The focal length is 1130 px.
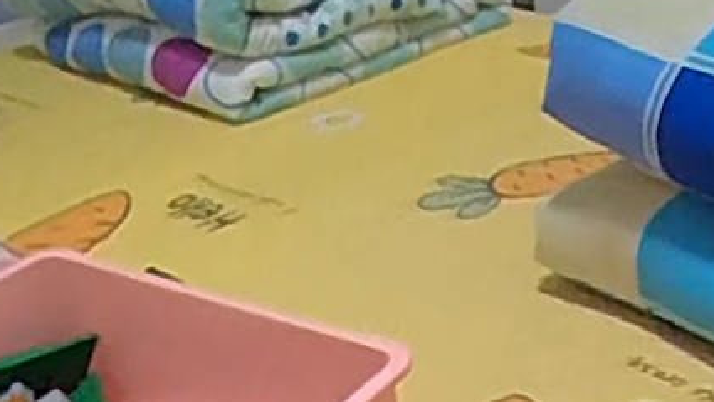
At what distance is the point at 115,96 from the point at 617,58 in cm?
81.5

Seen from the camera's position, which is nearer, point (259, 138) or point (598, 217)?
point (598, 217)

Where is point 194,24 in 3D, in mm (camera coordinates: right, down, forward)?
(-182, -197, 1273)

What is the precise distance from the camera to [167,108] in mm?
1290

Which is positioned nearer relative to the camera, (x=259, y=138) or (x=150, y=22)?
(x=259, y=138)

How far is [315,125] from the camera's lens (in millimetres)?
1201

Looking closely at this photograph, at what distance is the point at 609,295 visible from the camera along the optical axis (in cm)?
74.3

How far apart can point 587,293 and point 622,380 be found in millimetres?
101

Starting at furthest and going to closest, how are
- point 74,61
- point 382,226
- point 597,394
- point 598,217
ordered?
point 74,61 > point 382,226 > point 598,217 > point 597,394

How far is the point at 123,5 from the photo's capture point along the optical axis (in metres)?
1.408

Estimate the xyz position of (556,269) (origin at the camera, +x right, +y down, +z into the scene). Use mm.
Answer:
(137, 47, 766)

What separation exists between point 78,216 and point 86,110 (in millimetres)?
319

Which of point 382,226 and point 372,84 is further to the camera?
point 372,84

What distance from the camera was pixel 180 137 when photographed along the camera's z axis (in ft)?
4.106

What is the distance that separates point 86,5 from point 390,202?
679mm

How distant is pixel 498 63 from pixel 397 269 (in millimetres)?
527

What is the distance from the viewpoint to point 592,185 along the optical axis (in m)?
0.748

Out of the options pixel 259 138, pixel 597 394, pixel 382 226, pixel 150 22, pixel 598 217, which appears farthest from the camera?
pixel 150 22

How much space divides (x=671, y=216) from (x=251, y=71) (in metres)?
0.642

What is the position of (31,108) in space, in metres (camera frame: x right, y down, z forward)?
(-0.377, -0.108, 1.342)

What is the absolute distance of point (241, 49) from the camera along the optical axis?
124.7cm

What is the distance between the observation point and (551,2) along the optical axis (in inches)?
100.62

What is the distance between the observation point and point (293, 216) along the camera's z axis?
3.186 feet
